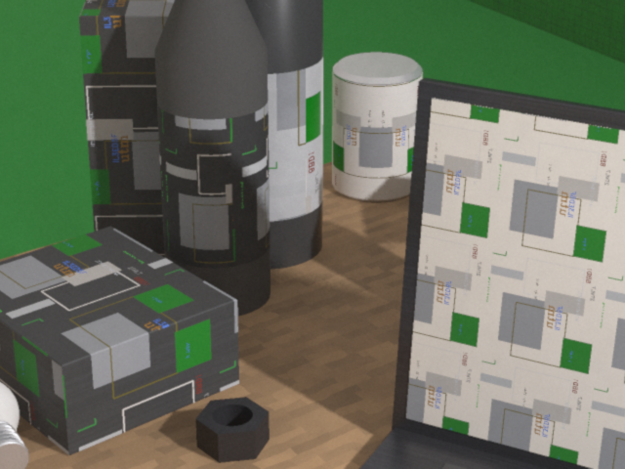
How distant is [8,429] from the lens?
82.7 centimetres

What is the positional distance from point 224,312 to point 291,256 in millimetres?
190

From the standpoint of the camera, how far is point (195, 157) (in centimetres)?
96.5

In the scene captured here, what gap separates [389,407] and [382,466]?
0.084 meters

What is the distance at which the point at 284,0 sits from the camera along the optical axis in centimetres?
100.0

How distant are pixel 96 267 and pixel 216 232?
8.9cm

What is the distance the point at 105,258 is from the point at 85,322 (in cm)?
9.0

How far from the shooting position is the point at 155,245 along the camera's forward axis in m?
1.070

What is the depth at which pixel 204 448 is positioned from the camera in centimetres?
86.1

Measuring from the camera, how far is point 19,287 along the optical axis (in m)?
0.922

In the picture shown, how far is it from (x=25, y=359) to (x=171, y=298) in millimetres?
99

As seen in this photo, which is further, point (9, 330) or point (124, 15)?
point (124, 15)

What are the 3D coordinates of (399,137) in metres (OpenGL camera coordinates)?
(0.072, 0.080, -1.173)

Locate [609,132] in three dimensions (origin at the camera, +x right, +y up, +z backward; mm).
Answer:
(157, 54, -753)

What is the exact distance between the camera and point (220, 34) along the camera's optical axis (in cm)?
93.7

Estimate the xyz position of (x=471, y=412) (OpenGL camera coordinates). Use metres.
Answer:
(0.093, -0.104, -0.838)

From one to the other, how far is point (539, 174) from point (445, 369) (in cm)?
13.5

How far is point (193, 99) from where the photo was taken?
94.7 centimetres

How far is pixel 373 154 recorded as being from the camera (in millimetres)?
1175

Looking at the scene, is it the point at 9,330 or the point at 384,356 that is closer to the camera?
the point at 9,330
